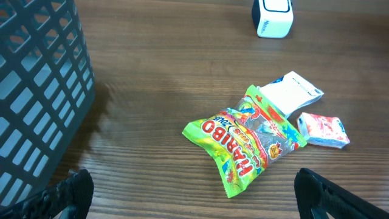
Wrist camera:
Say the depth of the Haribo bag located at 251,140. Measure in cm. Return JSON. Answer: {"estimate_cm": 29.5}
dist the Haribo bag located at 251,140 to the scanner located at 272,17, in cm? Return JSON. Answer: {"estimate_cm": 36.2}
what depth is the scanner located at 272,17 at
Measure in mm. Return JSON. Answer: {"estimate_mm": 497}
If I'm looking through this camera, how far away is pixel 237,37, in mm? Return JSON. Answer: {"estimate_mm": 529}
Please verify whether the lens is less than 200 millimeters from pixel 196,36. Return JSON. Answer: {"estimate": false}
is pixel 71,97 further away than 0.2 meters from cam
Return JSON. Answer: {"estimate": true}
